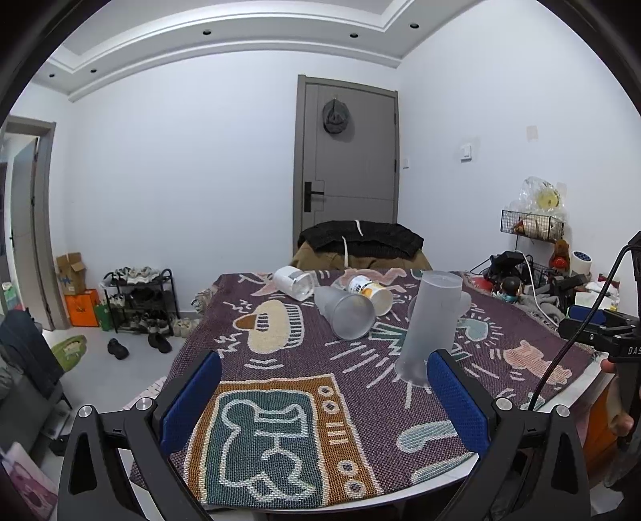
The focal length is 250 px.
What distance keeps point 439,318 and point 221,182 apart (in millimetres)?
1840

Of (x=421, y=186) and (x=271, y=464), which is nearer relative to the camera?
(x=271, y=464)

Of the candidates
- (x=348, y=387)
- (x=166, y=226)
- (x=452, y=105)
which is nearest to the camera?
(x=348, y=387)

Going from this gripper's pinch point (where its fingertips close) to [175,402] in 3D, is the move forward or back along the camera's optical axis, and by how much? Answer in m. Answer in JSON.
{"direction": "back", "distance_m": 0.065}

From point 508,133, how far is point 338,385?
1.30 meters

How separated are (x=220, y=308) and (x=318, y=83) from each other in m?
1.97

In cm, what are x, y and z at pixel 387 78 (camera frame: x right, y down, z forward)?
(58.4, -179.9, 162.2)

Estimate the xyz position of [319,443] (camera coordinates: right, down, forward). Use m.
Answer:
(-0.003, 0.177, 0.221)

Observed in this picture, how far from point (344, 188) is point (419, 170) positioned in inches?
24.18

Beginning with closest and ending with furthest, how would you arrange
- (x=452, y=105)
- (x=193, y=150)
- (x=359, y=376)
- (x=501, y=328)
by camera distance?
1. (x=359, y=376)
2. (x=501, y=328)
3. (x=452, y=105)
4. (x=193, y=150)

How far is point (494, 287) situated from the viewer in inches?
26.35

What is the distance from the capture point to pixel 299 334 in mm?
449

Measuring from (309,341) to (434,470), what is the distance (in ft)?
0.98

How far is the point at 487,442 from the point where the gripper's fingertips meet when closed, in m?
0.10

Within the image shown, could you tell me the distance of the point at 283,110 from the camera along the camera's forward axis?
158.7 centimetres

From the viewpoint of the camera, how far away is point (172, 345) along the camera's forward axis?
1.56 metres

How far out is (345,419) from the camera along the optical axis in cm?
25.7

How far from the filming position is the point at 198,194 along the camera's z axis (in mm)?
1655

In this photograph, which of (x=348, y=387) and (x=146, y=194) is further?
(x=146, y=194)

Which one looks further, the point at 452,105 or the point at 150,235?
the point at 150,235

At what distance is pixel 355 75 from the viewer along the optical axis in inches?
62.00

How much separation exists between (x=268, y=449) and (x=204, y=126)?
2061 millimetres

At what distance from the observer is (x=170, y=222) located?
5.443 ft

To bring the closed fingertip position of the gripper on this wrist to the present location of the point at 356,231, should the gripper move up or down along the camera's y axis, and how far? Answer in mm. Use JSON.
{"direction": "up", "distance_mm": 227}

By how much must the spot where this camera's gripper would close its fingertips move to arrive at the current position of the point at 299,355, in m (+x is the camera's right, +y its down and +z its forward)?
(-0.037, 0.089, 0.252)

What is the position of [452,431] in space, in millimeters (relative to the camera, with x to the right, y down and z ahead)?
(153, 180, 220)

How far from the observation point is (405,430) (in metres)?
0.23
